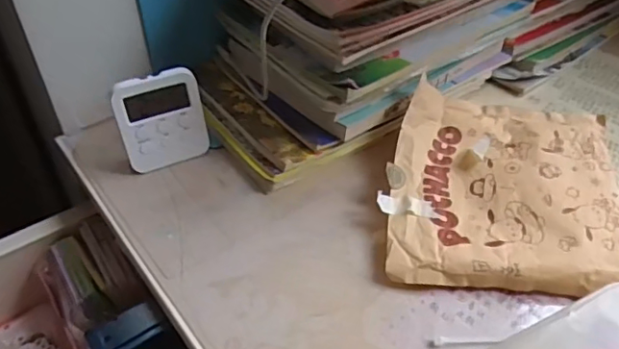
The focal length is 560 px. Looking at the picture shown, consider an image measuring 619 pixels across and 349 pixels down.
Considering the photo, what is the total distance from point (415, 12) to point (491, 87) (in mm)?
160

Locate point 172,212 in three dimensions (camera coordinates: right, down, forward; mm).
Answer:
(-116, 33, 477)

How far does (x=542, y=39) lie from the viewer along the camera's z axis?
62.9 cm

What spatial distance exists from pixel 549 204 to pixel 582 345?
0.149 meters

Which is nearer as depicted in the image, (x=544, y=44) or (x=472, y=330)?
(x=472, y=330)

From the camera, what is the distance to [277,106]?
1.793ft

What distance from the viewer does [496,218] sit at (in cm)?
44.1

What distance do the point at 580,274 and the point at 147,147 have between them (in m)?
0.364

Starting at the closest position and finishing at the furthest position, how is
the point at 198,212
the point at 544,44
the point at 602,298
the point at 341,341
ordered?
the point at 602,298, the point at 341,341, the point at 198,212, the point at 544,44

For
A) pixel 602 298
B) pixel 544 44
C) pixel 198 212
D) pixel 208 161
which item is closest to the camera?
pixel 602 298

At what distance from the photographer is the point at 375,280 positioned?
0.421 meters

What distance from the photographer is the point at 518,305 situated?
402 millimetres

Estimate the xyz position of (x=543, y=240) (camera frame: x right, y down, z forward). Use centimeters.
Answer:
(17.5, 5.0, 41.9)

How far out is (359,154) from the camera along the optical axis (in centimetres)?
51.2

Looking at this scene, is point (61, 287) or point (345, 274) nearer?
point (345, 274)

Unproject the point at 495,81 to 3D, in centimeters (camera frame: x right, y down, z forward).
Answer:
(19.5, -9.8, 59.0)

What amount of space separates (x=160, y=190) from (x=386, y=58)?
0.761 ft

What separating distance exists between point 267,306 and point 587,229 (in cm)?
24.5

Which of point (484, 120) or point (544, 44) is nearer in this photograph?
point (484, 120)

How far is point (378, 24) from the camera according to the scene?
0.453 meters

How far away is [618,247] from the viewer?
41.0cm

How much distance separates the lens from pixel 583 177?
45.5cm

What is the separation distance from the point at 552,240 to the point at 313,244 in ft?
0.592
